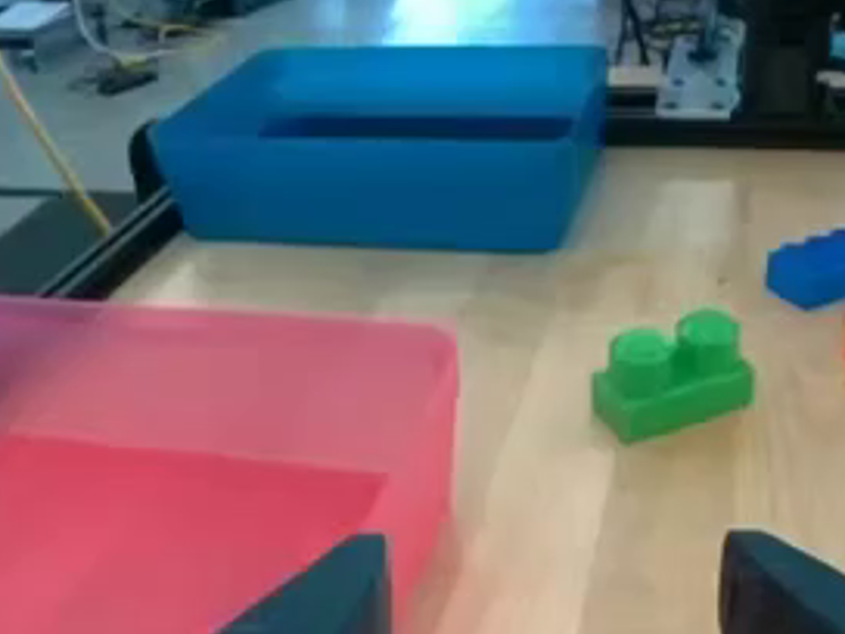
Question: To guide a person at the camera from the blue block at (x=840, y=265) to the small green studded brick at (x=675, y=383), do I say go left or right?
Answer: left

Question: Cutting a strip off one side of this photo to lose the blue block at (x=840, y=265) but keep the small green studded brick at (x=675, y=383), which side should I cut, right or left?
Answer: right

